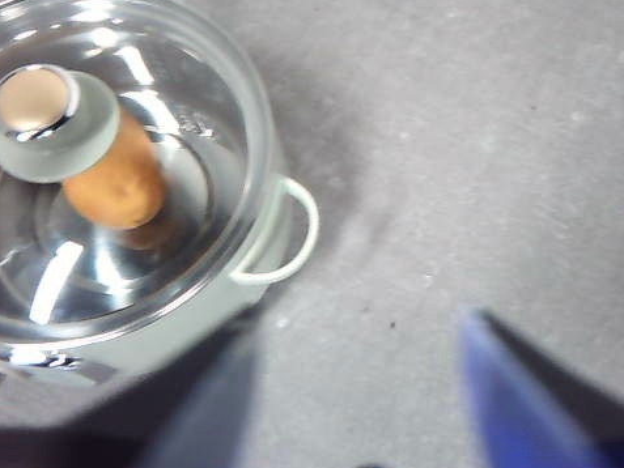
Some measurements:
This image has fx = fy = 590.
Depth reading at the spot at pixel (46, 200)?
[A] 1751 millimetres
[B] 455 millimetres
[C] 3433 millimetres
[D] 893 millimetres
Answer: [B] 455 millimetres
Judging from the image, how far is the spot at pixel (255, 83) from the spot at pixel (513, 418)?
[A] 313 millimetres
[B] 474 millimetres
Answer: [A] 313 millimetres
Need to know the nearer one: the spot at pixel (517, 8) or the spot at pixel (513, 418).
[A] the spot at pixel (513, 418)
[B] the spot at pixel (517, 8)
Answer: [A] the spot at pixel (513, 418)
